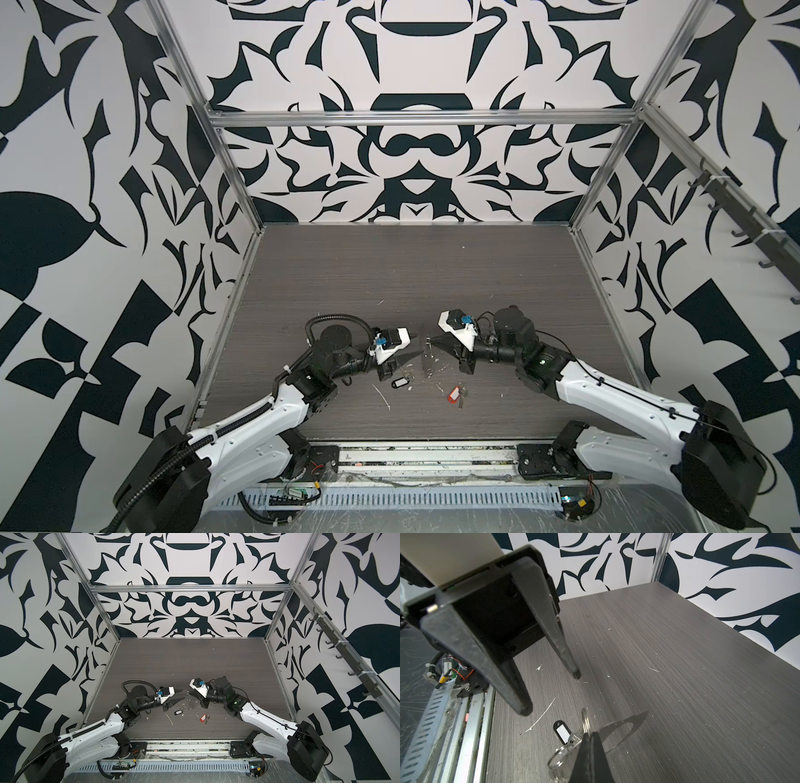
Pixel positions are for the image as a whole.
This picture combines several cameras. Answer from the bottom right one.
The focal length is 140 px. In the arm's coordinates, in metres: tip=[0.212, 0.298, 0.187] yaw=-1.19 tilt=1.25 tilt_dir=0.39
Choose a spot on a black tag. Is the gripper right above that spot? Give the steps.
Black tag: pixel (562, 733)
Spot straight below the gripper: (595, 778)
Offset right in the image ≈ -0.063 m
Offset up in the image ≈ 0.063 m
Image right, in the arm's axes = (cos(yaw), sin(yaw)) = (cos(-1.19), sin(-1.19)) = (0.372, -0.928)
Image up, in the arm's axes = (-sin(yaw), cos(yaw)) = (0.928, 0.372)
Move = offset right × image right + offset up × image up = -0.063 × (0.372, -0.928) + 0.063 × (0.928, 0.372) = (0.035, 0.082) m
Target = tip + move = (0.212, 0.298) + (0.035, 0.082) = (0.247, 0.380) m
Length of the move = √(0.035² + 0.082²) = 0.089 m
Lined up (within 0.02 m)? 0.089 ≥ 0.02, so no
